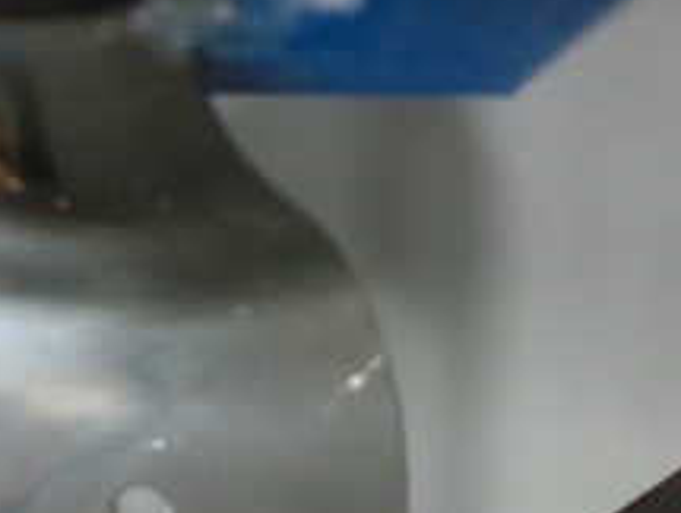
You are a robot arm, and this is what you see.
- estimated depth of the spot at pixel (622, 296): 12.4 cm.
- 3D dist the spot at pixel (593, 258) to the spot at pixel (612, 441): 2.9 cm.
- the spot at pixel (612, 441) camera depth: 13.4 cm.
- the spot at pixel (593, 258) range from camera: 12.2 cm.
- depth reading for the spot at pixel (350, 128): 11.0 cm.
